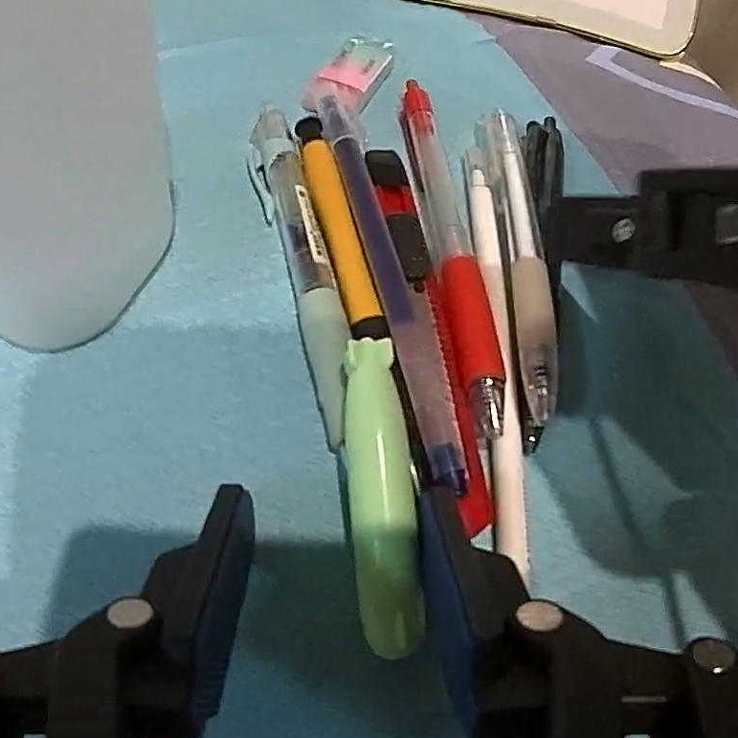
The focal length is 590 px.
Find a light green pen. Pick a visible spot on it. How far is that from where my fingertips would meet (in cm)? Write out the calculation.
Where the fingertips would meet: at (342, 509), depth ≈ 13.1 cm
Light green pen: at (385, 524), depth ≈ 11.4 cm
Forward = object depth - fingertip depth = 11.4 - 13.1 = -1.7 cm
Right of the fingertips ≈ 0.9 cm
Down from the fingertips ≈ -0.1 cm
Total distance = √(forward² + right² + down²) = √((-1.7)² + 0.9² + (-0.1)²) = 1.9 cm
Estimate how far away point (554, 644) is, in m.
0.068
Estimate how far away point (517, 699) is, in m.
0.062
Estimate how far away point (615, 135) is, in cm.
22.0
